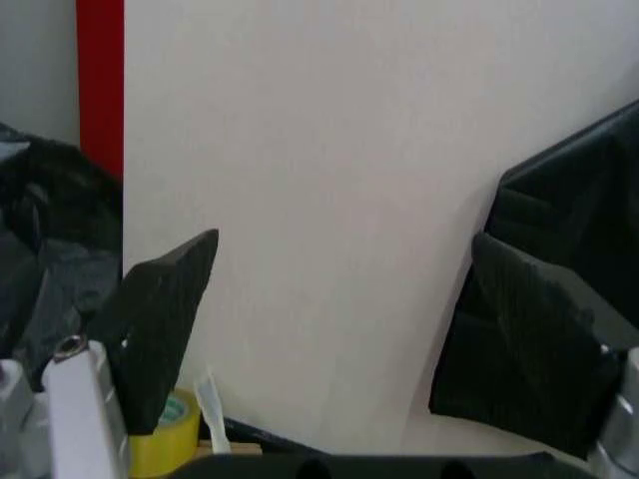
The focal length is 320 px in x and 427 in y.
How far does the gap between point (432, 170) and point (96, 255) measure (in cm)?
46.8

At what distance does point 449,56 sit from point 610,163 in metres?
0.187

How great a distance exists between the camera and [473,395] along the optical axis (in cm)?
42.9

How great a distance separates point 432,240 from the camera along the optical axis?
16.31 inches

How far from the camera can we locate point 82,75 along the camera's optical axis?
1.754 feet

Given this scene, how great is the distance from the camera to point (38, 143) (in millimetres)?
441

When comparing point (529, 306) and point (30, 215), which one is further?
point (30, 215)

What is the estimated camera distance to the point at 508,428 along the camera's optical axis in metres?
0.440

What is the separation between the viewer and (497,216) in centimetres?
37.0

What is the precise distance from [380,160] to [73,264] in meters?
0.422

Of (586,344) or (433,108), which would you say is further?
(433,108)

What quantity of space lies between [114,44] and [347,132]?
406 millimetres

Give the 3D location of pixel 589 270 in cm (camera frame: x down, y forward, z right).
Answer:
(2.6, 37.2, 31.3)

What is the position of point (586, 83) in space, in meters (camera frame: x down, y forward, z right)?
(-0.127, 0.348, 0.288)

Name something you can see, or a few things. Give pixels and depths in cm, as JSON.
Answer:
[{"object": "tape roll", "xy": [165, 441], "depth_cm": 42.6}]

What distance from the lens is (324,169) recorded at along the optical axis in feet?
1.317

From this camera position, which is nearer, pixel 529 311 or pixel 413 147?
pixel 529 311

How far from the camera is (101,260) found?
0.465 metres
